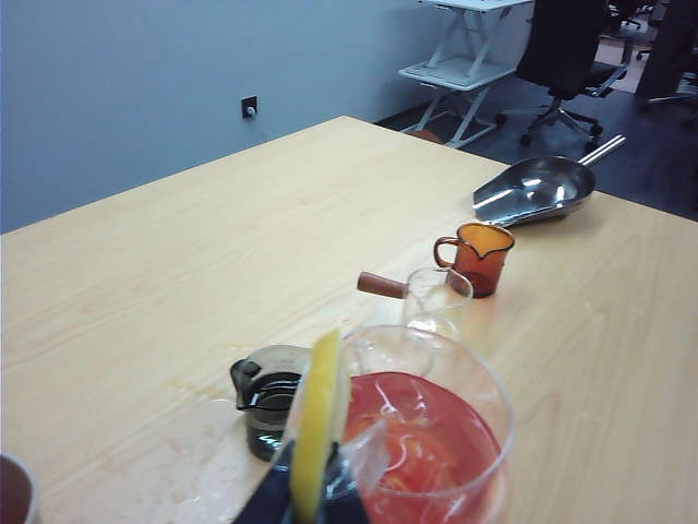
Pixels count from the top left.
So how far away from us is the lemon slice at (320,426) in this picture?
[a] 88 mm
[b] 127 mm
[a] 88 mm
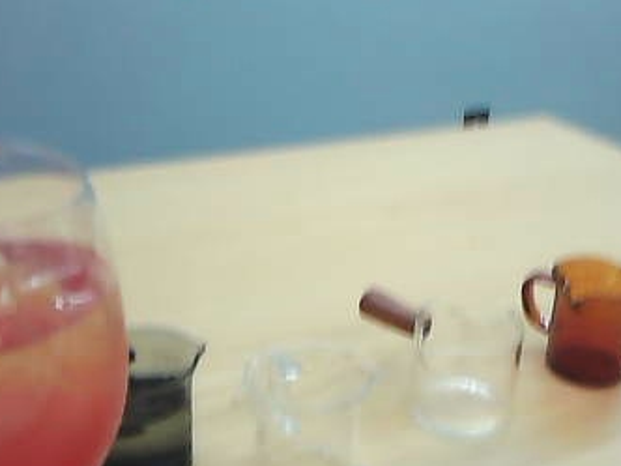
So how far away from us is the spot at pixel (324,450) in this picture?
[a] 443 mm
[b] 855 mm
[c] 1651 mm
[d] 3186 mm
[a] 443 mm
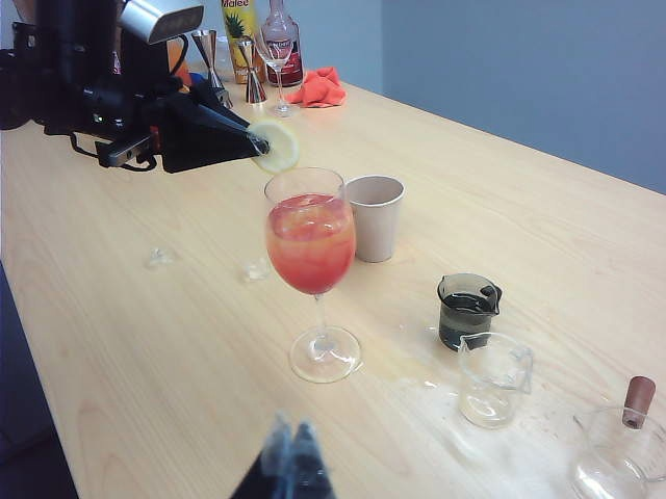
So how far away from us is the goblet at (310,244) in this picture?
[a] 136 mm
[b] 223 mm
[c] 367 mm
[c] 367 mm
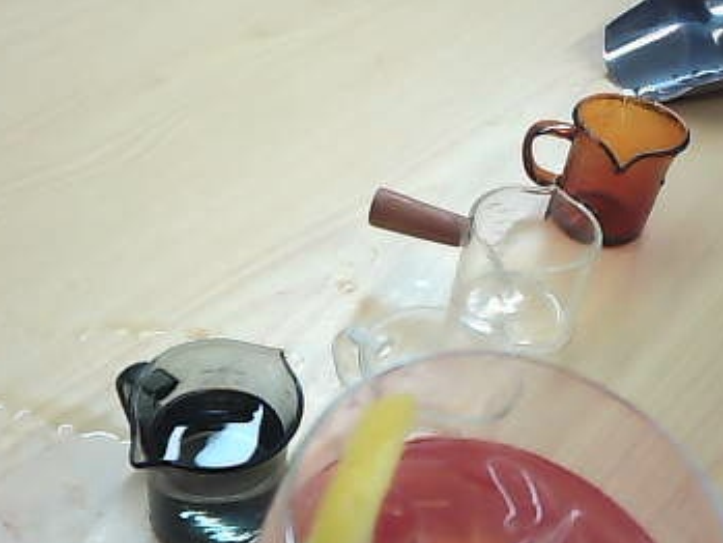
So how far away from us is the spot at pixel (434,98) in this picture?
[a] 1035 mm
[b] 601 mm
[b] 601 mm
